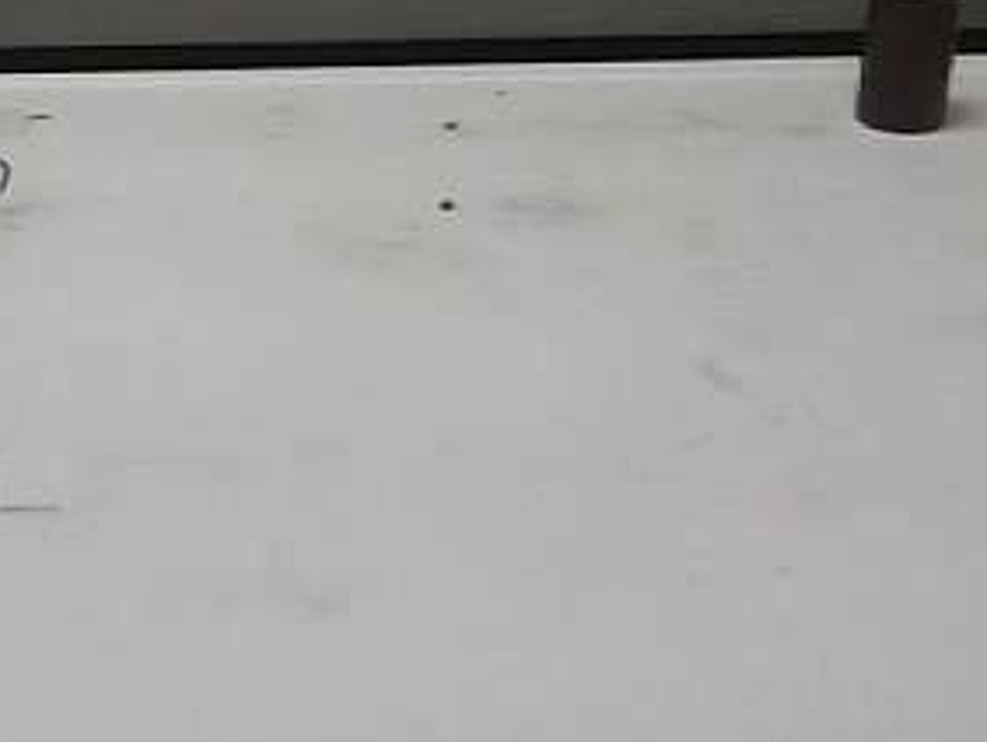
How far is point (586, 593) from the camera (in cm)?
37.4
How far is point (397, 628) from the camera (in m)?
0.36
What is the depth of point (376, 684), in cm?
34.8
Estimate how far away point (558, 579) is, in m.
0.38
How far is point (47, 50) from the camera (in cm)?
66.5
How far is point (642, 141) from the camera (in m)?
0.60
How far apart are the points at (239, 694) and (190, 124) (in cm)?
30.1
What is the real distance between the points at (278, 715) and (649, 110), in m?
0.33
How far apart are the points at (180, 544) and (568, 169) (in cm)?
23.1
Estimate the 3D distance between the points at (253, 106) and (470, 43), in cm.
9.4
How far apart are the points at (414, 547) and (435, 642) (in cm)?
3.2
